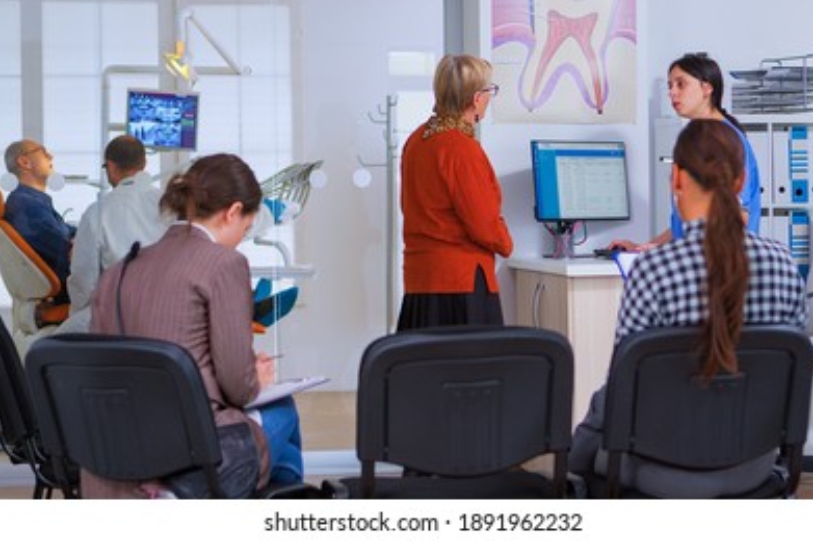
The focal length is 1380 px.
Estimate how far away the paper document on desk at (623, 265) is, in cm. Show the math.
Opposite edges: (625, 251), (625, 279)
Physical size ≈ 7.6 cm
Size in the image = 279 − 251 = 28 px
Distance from the camera = focal length × physical size ÷ size in the image = 1380 × 7.6 ÷ 28 = 374.6 cm
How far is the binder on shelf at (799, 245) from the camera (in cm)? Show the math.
Opposite edges: (802, 210), (802, 276)
Physical size ≈ 28.6 cm
Size in the image = 276 − 210 = 66 px
Distance from the camera = focal length × physical size ÷ size in the image = 1380 × 28.6 ÷ 66 = 598.0 cm
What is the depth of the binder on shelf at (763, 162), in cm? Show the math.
Opposite edges: (754, 130), (769, 205)
Physical size ≈ 32.6 cm
Size in the image = √((769 − 754)² + (205 − 130)²) = 76 px
Distance from the camera = focal length × physical size ÷ size in the image = 1380 × 32.6 ÷ 76 = 591.9 cm
